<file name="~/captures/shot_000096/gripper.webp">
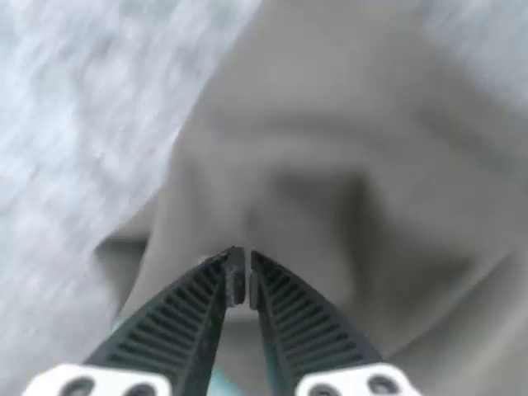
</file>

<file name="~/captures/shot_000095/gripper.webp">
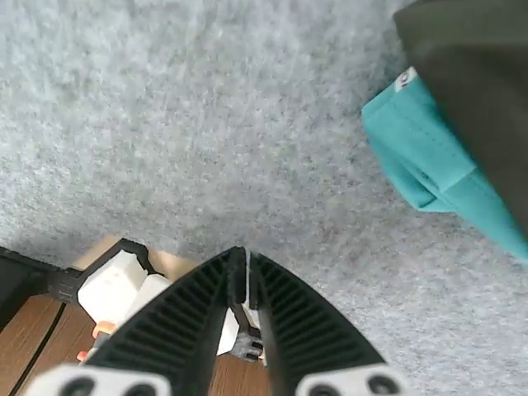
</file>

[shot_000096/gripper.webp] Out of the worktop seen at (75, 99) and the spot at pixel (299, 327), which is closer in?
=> the spot at pixel (299, 327)
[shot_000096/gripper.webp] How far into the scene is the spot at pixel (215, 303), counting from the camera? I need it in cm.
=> ~10.8 centimeters
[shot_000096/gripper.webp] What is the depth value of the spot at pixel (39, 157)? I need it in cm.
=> ~17.3 centimeters
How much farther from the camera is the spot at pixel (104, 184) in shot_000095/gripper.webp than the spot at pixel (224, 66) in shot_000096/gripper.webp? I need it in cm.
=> 3.9 centimeters
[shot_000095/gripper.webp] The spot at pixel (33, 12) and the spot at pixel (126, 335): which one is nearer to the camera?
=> the spot at pixel (126, 335)
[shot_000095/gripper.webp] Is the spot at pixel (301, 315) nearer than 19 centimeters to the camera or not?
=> yep
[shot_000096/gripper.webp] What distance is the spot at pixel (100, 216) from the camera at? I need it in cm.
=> ~18.5 centimeters
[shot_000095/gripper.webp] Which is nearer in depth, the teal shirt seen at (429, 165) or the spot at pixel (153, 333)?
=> the spot at pixel (153, 333)
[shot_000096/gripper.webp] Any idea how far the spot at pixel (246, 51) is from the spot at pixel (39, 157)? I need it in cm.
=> ~10.8 centimeters
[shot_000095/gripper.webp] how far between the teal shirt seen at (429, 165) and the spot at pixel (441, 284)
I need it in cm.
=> ~11.4 centimeters
